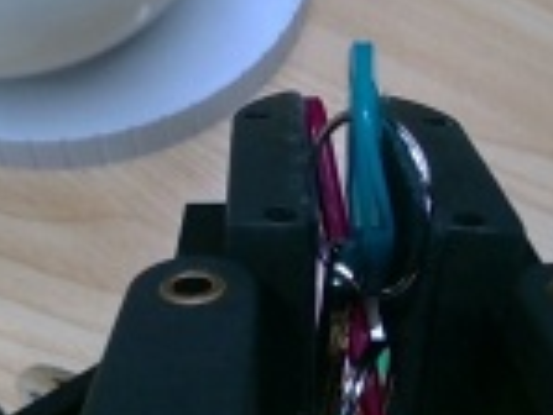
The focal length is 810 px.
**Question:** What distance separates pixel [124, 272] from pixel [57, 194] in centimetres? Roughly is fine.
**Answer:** 3 cm

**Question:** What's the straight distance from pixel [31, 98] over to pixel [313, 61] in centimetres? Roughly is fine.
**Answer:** 9 cm

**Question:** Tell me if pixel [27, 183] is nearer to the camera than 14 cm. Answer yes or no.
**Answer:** no

